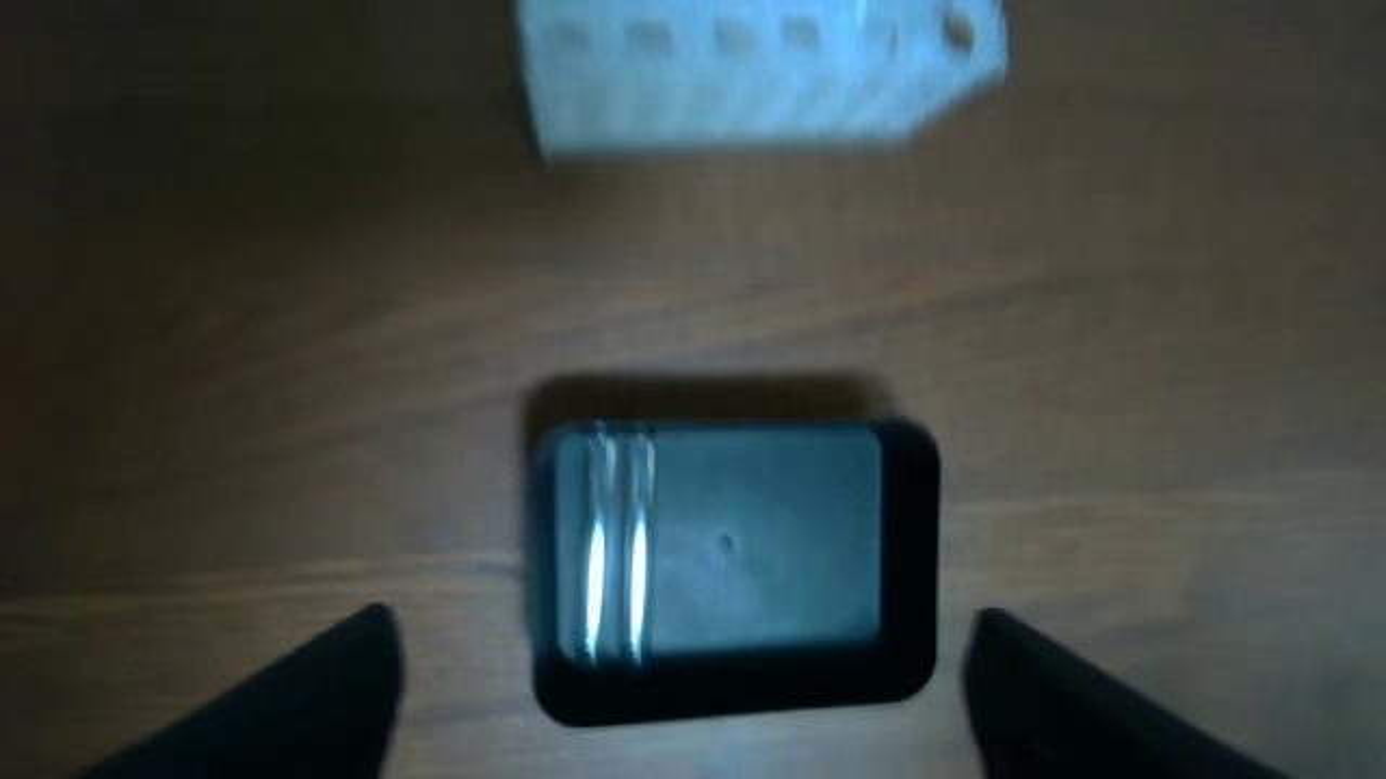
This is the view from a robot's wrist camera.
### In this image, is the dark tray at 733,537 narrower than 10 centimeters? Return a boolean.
false

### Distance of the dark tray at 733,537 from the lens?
Approximately 35.1 centimeters.

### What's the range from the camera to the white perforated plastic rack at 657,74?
The camera is 26.3 centimeters from the white perforated plastic rack at 657,74.

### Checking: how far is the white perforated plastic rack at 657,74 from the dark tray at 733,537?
I'd say 21.4 centimeters.

